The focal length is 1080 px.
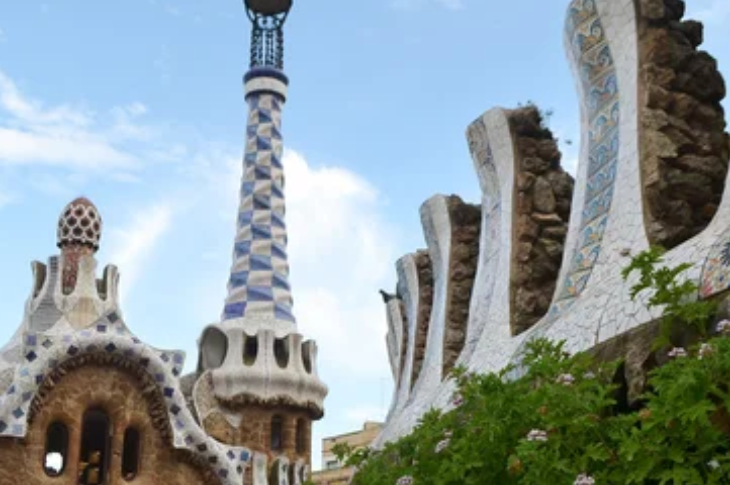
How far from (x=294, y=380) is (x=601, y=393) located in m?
10.2

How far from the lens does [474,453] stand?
419cm

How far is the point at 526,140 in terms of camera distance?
797 centimetres

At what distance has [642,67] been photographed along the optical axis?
20.3ft

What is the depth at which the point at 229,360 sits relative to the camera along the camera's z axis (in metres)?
14.0

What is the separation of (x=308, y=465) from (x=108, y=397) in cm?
391

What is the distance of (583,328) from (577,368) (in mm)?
1193

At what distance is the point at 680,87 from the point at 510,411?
2.78 metres

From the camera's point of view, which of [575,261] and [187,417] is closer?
[575,261]

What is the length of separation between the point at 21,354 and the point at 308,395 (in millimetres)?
4557

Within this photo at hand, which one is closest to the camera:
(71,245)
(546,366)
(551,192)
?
(546,366)

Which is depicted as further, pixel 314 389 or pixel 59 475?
pixel 314 389

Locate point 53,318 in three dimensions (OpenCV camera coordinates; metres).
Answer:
(-3.60, 0.88, 12.30)

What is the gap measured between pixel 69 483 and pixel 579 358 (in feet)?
22.8

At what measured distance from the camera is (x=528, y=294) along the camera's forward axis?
23.7 feet

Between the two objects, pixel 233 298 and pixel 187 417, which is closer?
pixel 187 417

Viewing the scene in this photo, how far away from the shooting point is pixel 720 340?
3692 millimetres

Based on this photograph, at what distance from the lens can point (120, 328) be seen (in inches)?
412

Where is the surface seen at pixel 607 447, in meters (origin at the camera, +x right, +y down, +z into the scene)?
(0.87, 0.74, 3.88)

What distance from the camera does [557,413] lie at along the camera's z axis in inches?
158

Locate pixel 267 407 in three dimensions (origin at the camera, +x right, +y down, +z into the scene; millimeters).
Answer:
(-1252, 2125, 13784)

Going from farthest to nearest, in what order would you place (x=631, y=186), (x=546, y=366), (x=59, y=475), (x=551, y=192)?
(x=59, y=475), (x=551, y=192), (x=631, y=186), (x=546, y=366)

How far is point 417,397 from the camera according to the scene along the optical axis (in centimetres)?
873
